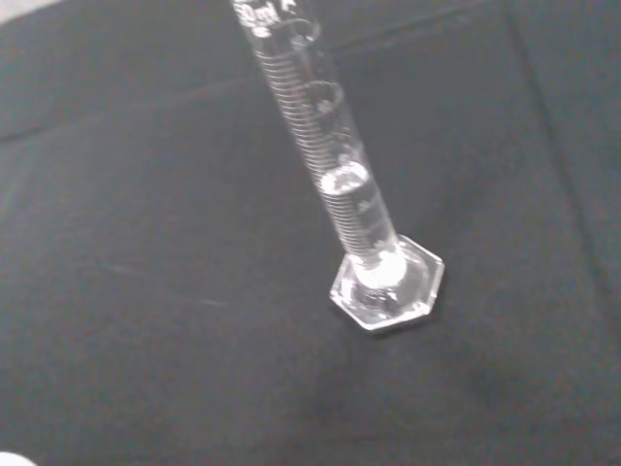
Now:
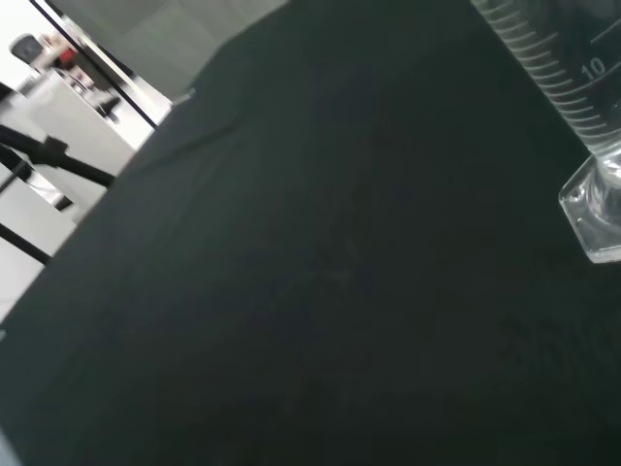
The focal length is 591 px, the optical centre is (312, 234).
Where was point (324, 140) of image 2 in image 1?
[168, 164]
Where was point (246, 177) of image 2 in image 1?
[79, 192]
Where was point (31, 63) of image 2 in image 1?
out of view
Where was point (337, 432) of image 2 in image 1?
[233, 444]
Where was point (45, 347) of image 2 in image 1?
out of view
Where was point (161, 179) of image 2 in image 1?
out of view
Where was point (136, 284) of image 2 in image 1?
out of view
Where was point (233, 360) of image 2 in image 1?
[105, 386]
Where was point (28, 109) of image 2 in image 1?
out of view
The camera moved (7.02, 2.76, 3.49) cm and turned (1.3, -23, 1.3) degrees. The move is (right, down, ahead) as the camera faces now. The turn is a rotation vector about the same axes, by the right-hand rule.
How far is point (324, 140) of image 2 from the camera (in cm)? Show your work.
Match in image 1: (168, 164)
Lens distortion: small
Corrected for the turn = (168, 164) rotated by (-1.3, 23, -1.3) degrees = (408, 179)
Shift in x = 408 - 324 = 84 px
Pixels from centre = 408 - 312 = 96 px
Depth = (focal length · move right - pixels from centre · move ahead) / shift = (591 · 7.02 - 96 · 3.49) / 84 = (4148.82 - 335.04) / 84 = 3813.78 / 84 = 45.4 cm
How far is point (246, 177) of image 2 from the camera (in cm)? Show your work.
Match in image 1: (79, 192)
Lens distortion: small
Corrected for the turn = (79, 192) rotated by (-1.3, 23, -1.3) degrees = (327, 210)
Shift in x = 327 - 246 = 81 px
Pixels from centre = 327 - 312 = 15 px
Depth = (focal length · move right - pixels from centre · move ahead) / shift = (591 · 7.02 - 15 · 3.49) / 81 = (4148.82 - 52.35) / 81 = 4096.47 / 81 = 50.6 cm
